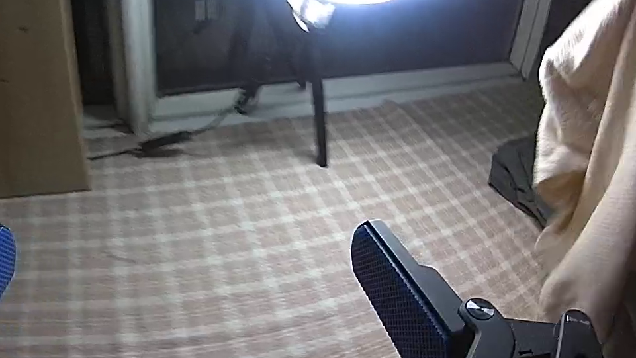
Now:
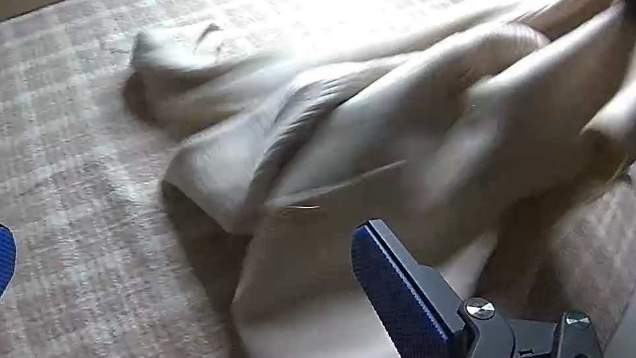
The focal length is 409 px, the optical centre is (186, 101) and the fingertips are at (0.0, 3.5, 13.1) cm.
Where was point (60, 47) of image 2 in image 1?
[69, 238]
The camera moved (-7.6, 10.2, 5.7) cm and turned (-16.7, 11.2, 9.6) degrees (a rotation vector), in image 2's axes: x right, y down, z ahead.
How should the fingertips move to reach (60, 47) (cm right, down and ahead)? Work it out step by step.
In image 1: (69, 238)
Lens distortion: too large to triangulate
Depth by eye ≈ 35.1 cm
Right of the camera ≈ -11.3 cm
Down from the camera ≈ -4.9 cm
From the fingertips = (right, down, depth) - fingertips = (-11.3, -4.9, 35.1) - (0.0, 3.5, 13.1) = (-11.3, -8.4, 22.0) cm
Between the fingers? no
